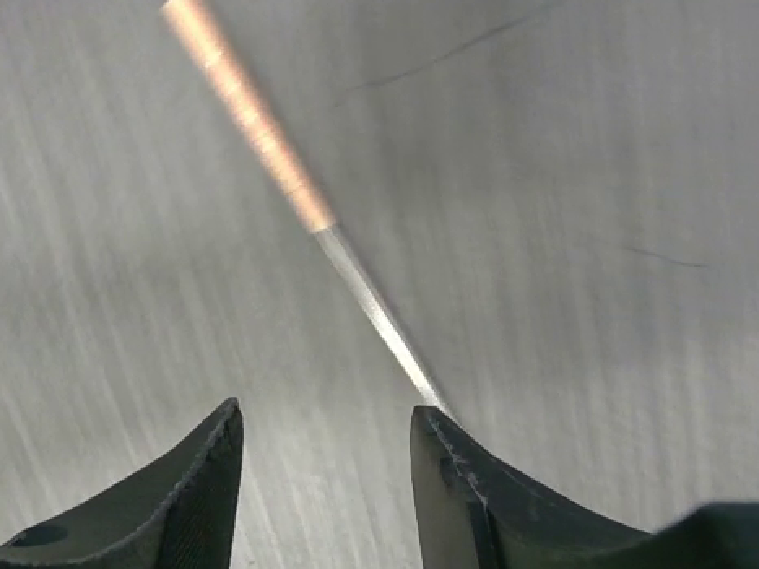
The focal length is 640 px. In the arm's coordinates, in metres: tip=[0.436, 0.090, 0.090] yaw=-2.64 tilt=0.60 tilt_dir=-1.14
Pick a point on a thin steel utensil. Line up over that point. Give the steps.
Thin steel utensil: pixel (187, 12)
Going straight down, the gripper lands at: (323, 338)
Gap right in the image ≈ -0.040 m
Gap up in the image ≈ 0.100 m
Image right, in the arm's axes = (cos(yaw), sin(yaw)) = (cos(-2.64), sin(-2.64)) = (-0.877, -0.481)
Image up, in the arm's axes = (-sin(yaw), cos(yaw)) = (0.481, -0.877)
Move = gap right × image right + gap up × image up = -0.040 × (-0.877, -0.481) + 0.100 × (0.481, -0.877) = (0.083, -0.068) m
Target = tip + move = (0.436, 0.090) + (0.083, -0.068) = (0.519, 0.022) m
Length of the move = √(0.083² + (-0.068)²) = 0.107 m
Already lined up (within 0.02 m)? 0.107 ≥ 0.02, so no
